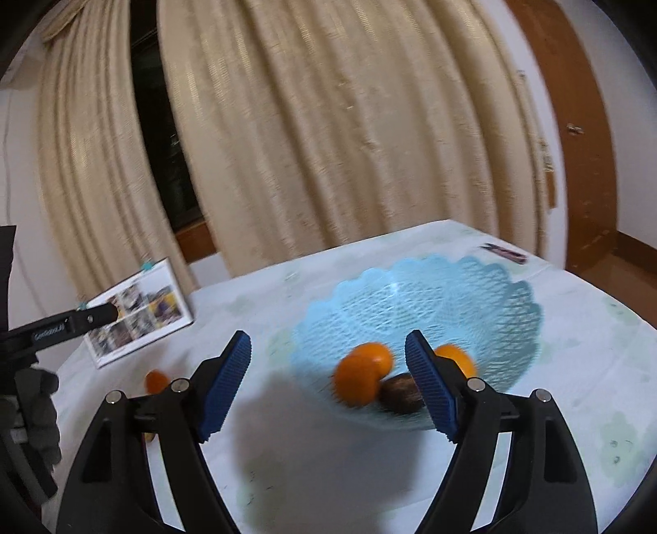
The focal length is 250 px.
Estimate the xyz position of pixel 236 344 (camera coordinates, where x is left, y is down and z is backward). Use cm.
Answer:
(3.7, 3.1, -9.8)

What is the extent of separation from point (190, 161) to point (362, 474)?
2.475 ft

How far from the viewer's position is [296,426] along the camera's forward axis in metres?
0.186

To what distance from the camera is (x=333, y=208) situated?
0.663 meters

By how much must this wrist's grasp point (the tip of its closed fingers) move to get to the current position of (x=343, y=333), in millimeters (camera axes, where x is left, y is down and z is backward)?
(-17, 31, -130)

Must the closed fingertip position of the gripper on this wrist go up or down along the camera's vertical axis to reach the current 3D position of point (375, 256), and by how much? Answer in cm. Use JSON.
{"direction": "up", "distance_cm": 6.0}

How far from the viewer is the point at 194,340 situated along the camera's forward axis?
383 mm

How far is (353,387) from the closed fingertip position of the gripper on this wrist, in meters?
0.058

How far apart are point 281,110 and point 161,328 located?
67.2cm

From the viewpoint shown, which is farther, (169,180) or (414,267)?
(169,180)

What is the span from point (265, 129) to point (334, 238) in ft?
1.281

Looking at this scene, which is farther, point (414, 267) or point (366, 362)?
point (414, 267)

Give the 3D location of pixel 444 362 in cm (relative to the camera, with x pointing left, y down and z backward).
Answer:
(-4.5, 3.5, -8.3)

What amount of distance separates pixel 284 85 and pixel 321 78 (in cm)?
15.5

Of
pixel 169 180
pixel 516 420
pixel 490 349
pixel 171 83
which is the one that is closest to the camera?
pixel 516 420

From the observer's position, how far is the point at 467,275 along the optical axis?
9.55 inches

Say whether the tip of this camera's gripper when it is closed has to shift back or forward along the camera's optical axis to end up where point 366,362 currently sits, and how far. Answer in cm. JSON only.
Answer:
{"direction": "forward", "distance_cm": 4.2}

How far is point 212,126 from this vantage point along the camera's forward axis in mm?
626

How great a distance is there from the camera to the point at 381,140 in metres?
0.605

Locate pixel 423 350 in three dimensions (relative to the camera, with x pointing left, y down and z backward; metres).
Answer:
(-0.039, 0.033, -0.093)

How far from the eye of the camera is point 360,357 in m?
0.177

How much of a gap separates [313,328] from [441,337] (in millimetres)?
128

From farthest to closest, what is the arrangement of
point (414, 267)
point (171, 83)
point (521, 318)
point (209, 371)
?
point (171, 83)
point (414, 267)
point (521, 318)
point (209, 371)

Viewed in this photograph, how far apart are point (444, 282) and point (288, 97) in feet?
1.901

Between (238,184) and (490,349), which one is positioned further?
(238,184)

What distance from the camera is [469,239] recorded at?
0.417 metres

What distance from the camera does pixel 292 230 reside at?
0.676 metres
